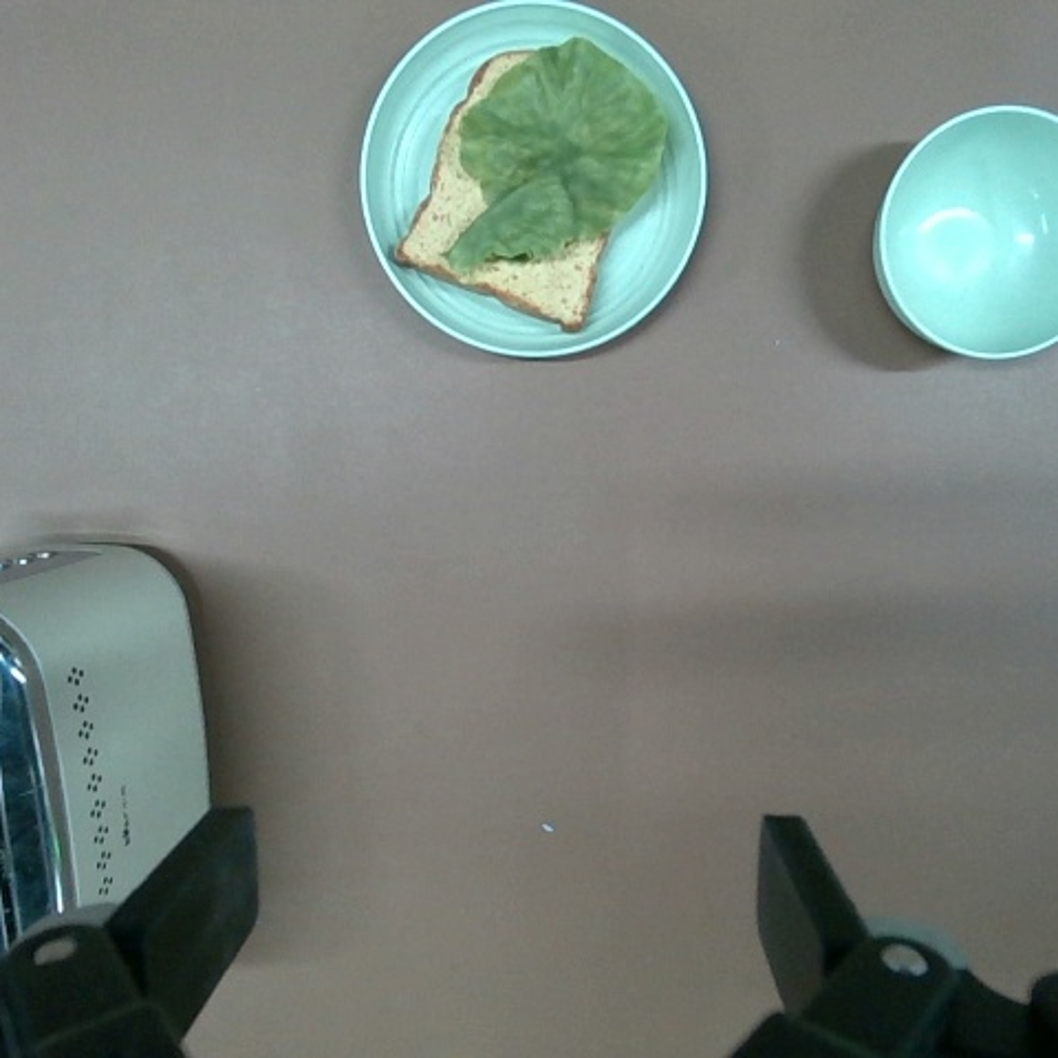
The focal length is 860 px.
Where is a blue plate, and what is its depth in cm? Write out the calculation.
Position in the image: (651, 247)
Endpoints: (360, 178), (706, 178)
Apparent span = 706 - 360 = 346 px
Physical span ≈ 19.9 cm
Depth = focal length * physical span / apparent span = 860 * 19.9 / 346 = 49.5 cm
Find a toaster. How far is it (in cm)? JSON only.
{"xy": [29, 750], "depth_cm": 37.1}
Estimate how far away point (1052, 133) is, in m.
0.462
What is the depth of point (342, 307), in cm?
52.0
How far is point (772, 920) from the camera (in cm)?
13.9
